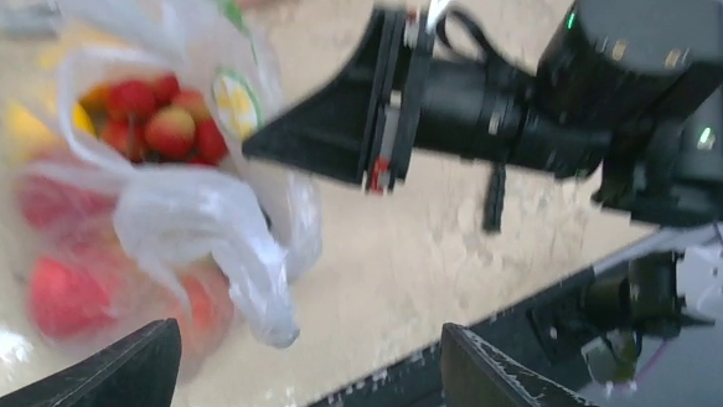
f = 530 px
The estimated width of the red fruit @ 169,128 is 3.8 centimeters.
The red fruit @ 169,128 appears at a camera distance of 42.0 centimeters.
